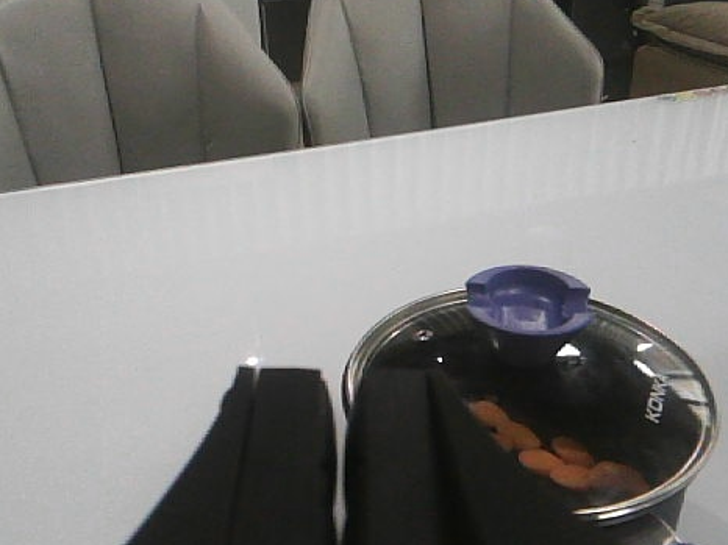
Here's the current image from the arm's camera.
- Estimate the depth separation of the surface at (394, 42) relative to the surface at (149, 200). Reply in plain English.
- About 40.4 cm further away.
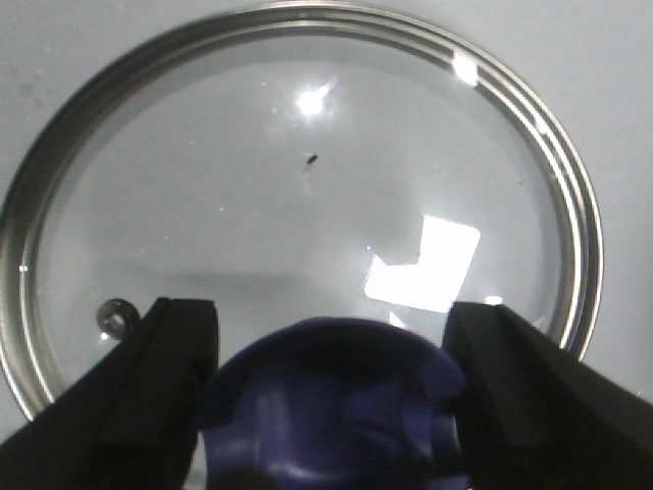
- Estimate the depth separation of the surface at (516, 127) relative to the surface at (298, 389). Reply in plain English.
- About 4.9 cm further away.
